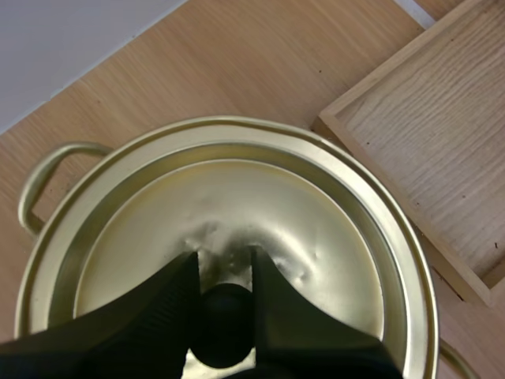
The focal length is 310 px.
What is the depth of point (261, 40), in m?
0.24
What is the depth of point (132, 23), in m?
0.24
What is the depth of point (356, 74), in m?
0.24
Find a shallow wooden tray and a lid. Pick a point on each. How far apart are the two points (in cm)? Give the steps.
Shallow wooden tray: pixel (421, 121), depth ≈ 22.0 cm
Lid: pixel (213, 185), depth ≈ 14.3 cm
Offset in the image plane ≈ 14.7 cm
Depth offset = 22.0 − 14.3 = 7.7 cm
Total distance = √(offset in the image plane² + depth offset²) = √(14.7² + 7.7²) = 16.6 cm
